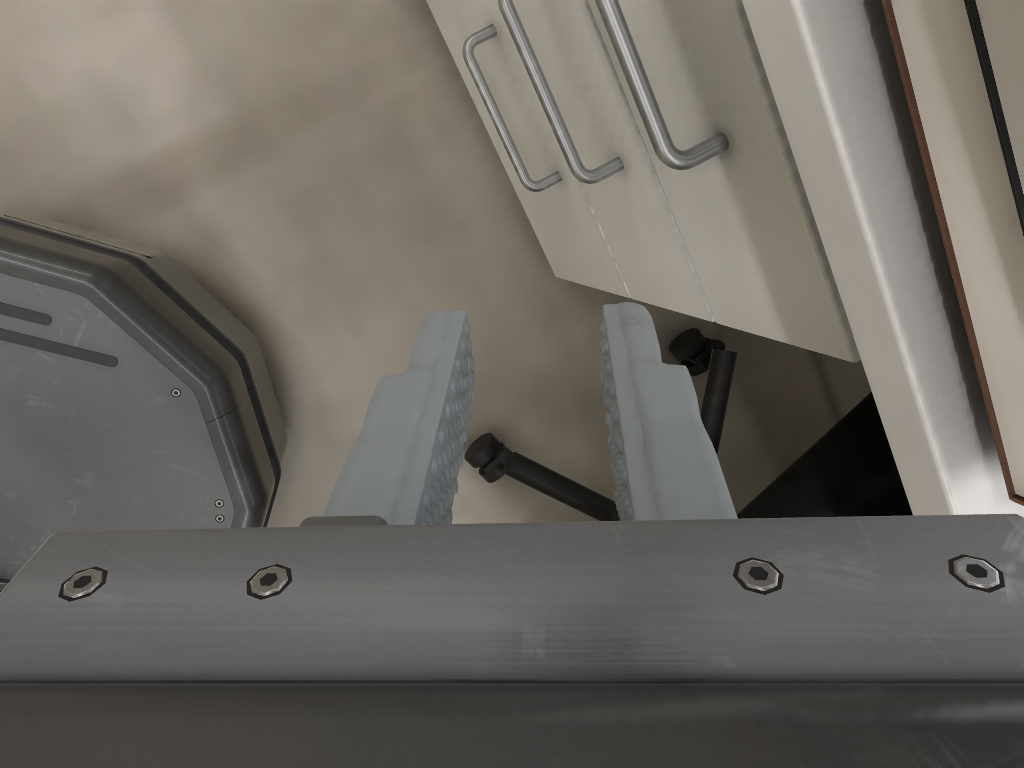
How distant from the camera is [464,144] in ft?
2.91

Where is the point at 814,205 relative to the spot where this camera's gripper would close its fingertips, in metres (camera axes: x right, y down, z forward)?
(0.098, -0.052, 0.072)

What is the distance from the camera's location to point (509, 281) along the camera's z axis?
0.94 meters

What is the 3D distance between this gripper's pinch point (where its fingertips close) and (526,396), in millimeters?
819

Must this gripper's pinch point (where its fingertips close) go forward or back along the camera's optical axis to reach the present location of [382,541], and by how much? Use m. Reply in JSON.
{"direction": "back", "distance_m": 0.087}

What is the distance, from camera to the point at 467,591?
0.07m

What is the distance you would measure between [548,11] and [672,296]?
22.8cm

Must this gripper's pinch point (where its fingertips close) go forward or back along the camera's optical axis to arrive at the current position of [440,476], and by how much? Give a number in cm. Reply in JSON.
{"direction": "back", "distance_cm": 4.4}

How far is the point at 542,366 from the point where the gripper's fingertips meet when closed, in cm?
81.5

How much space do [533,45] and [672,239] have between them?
0.663 feet

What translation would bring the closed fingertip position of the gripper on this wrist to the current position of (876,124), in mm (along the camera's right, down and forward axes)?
(106, -70, 48)

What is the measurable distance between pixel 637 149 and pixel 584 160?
113mm

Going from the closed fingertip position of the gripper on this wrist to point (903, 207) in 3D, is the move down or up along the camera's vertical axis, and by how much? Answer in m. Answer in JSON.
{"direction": "up", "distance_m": 0.047}

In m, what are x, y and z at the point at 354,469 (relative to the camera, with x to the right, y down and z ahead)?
(-0.025, 0.014, 0.109)

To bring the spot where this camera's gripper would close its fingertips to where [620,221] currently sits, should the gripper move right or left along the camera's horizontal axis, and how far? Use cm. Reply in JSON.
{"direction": "right", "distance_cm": 8.4}

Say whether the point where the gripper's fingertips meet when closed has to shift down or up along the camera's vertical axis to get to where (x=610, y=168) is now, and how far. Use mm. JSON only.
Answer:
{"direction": "up", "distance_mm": 148}

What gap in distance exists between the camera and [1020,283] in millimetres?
196

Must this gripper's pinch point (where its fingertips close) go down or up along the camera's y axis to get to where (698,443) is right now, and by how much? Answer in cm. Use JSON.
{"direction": "down", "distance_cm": 1.9}

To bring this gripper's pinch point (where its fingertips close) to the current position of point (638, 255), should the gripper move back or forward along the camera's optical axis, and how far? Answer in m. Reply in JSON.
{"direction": "forward", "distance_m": 0.411}

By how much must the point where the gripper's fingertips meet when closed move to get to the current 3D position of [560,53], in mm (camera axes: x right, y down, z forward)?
(30, -235, 346)
